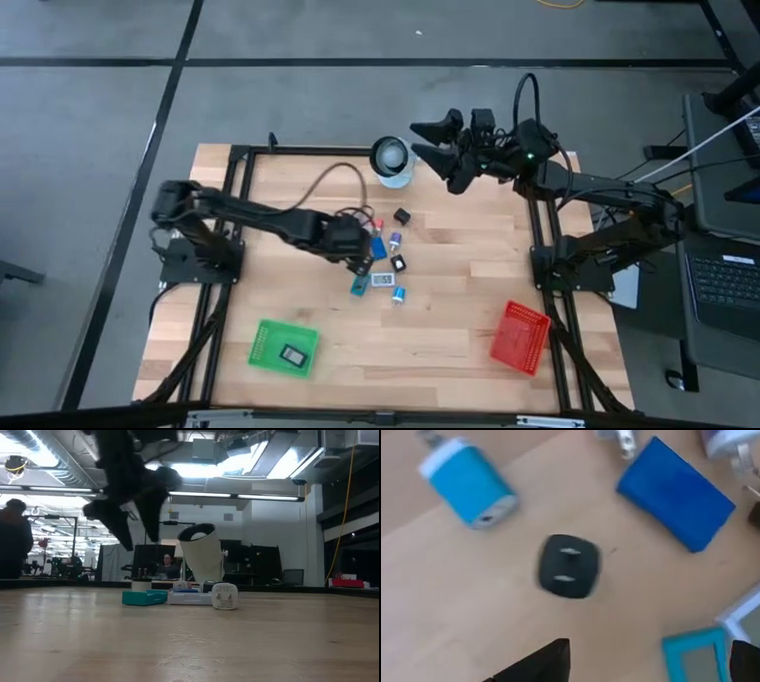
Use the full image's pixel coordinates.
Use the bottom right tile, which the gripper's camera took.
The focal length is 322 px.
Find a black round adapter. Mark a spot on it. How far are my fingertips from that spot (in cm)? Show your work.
Where the fingertips would meet: at (649, 652), depth: about 11.0 cm
Black round adapter: at (566, 567), depth: about 14.6 cm
Ahead = object depth - fingertip depth = 14.6 - 11.0 = 3.6 cm
Right of the fingertips: about -3.4 cm
Down from the fingertips: about -3.2 cm
Distance = sqrt(ahead^2 + right^2 + down^2) = sqrt(3.6^2 + (-3.4)^2 + (-3.2)^2) = 5.9 cm
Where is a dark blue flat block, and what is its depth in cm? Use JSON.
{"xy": [675, 480], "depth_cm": 18.2}
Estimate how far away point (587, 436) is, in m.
0.19
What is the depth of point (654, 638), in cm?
20.0
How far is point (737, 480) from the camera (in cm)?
20.5
